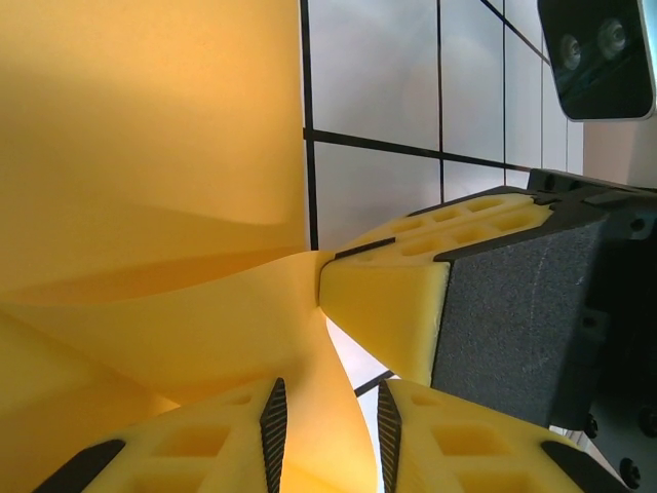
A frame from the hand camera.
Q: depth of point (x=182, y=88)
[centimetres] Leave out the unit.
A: 10.3
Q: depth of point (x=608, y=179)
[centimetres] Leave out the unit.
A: 53.9
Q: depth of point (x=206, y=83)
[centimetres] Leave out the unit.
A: 10.9
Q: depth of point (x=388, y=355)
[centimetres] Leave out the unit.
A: 10.6
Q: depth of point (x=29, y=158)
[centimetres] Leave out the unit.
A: 8.0
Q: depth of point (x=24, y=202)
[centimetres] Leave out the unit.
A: 8.0
